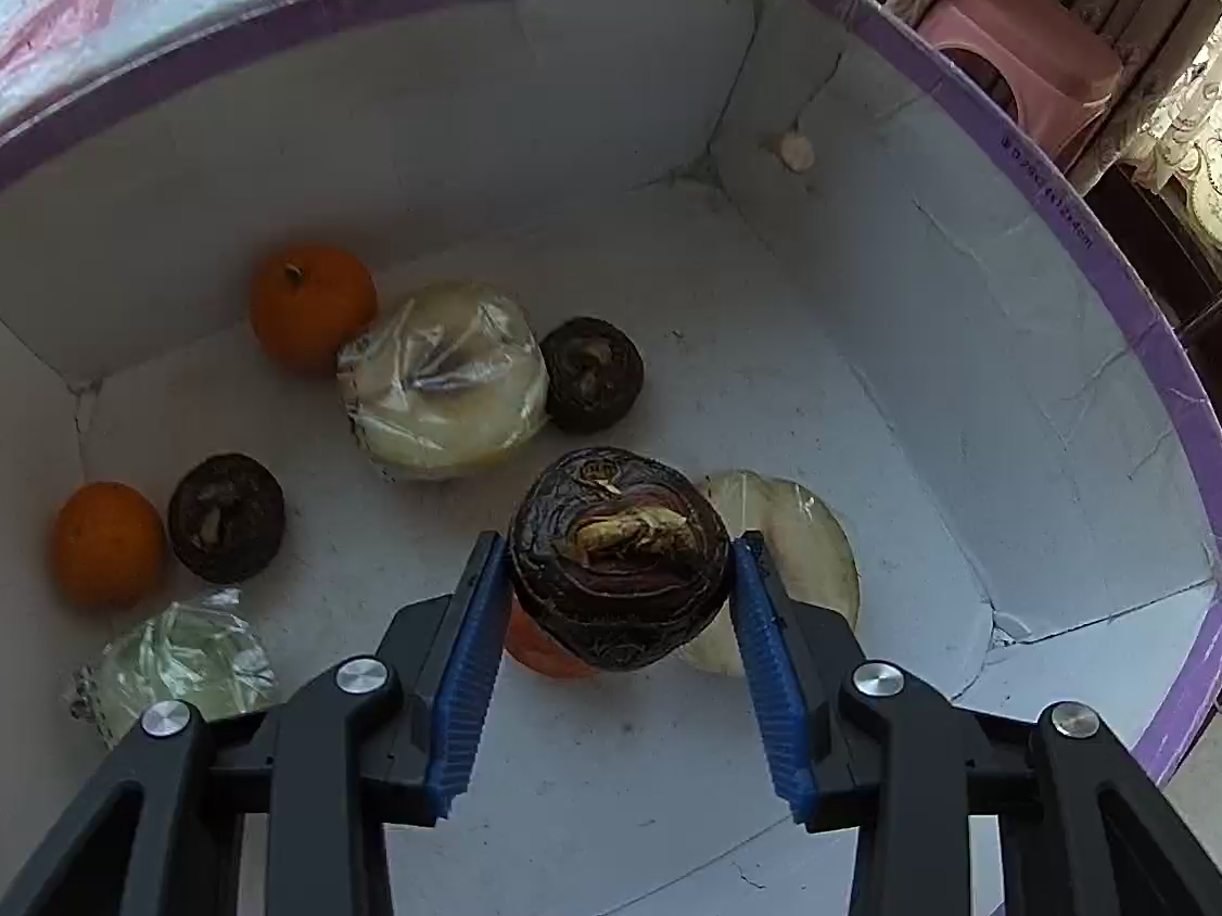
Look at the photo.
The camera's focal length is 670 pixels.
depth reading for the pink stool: 69.3cm
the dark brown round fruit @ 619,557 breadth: 4.0cm
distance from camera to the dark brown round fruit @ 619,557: 10.6cm
